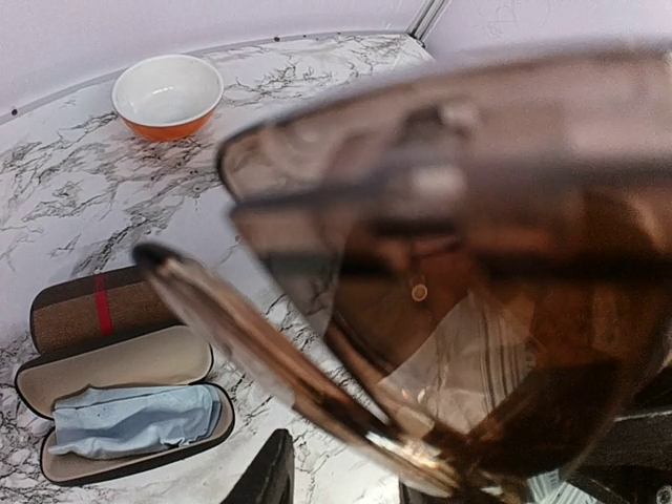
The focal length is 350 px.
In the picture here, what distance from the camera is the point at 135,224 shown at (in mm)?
293

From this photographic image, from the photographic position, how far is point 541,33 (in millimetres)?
484

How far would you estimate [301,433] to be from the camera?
27.1 centimetres

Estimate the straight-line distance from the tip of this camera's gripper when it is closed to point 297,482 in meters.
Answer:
0.209

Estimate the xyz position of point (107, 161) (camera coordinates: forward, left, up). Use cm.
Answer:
(30.6, 24.6, 10.3)

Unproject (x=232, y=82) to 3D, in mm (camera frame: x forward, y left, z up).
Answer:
(406, 142, 229)

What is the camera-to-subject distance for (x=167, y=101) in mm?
336

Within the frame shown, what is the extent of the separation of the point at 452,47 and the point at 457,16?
73mm

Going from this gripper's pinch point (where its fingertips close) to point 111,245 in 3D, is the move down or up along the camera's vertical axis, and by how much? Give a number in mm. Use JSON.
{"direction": "up", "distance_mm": 66}

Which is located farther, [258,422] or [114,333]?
[258,422]

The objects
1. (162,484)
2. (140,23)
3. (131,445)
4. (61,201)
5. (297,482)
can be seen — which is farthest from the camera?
(140,23)

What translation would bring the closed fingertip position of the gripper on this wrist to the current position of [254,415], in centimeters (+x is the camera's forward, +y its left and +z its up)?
(17.2, 7.3, -7.4)

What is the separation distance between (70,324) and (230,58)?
15.66 inches

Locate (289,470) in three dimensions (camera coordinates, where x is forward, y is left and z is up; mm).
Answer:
(86, 15, -59)

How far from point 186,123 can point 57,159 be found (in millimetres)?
161

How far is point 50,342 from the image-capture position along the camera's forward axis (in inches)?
7.73

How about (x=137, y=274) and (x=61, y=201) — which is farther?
(x=61, y=201)

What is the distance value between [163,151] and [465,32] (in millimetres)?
630

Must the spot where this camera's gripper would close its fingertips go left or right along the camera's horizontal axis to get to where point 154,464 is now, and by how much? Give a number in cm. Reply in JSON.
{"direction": "left", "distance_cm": 12.7}

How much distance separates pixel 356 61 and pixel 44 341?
1.813ft

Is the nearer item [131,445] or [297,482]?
[131,445]

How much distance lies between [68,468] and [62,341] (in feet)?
0.308

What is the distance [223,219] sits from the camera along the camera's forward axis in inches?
12.85

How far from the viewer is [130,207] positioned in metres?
0.298

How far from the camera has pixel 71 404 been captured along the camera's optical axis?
0.199 m

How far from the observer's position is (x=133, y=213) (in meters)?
0.296

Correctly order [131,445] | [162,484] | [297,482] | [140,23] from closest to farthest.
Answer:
[131,445]
[162,484]
[297,482]
[140,23]
